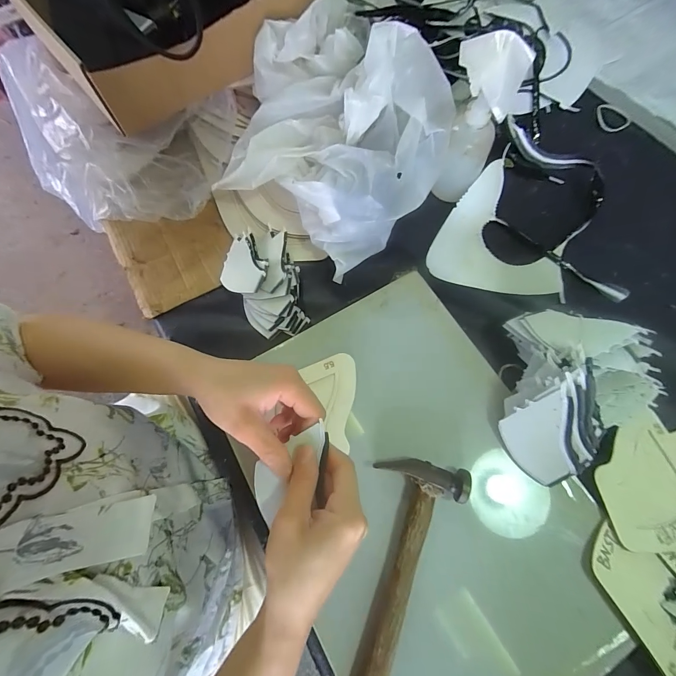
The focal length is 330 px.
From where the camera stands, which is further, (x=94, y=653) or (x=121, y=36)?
(x=121, y=36)

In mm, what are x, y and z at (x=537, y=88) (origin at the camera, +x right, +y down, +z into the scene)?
(317, -396, 513)

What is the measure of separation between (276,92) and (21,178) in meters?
1.795

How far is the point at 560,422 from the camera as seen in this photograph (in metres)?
0.299

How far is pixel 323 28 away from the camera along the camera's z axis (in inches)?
17.05

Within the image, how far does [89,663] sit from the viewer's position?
0.169 metres

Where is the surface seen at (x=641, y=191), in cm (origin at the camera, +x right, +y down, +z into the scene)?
(43.8, -21.1, 46.7)

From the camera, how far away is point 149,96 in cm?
45.3

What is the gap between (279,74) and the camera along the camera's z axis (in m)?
0.409

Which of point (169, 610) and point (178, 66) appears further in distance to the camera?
point (178, 66)

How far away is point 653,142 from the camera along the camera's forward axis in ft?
1.599

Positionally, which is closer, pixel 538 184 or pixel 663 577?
pixel 663 577

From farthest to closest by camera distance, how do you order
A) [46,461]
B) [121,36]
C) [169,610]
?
[121,36] > [169,610] > [46,461]

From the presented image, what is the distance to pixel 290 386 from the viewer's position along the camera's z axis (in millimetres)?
267

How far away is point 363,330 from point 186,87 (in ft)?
1.335

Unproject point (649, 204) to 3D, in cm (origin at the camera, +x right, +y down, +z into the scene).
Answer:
(44.0, -18.9, 45.8)

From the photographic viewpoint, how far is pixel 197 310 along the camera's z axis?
41.7 centimetres

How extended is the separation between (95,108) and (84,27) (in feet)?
0.282

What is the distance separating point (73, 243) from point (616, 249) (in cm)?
177.2

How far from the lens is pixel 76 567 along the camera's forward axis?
0.564 feet

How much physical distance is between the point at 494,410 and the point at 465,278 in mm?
170

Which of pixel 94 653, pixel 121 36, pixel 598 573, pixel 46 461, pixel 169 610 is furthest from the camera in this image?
pixel 121 36

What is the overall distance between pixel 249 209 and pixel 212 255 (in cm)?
8.7
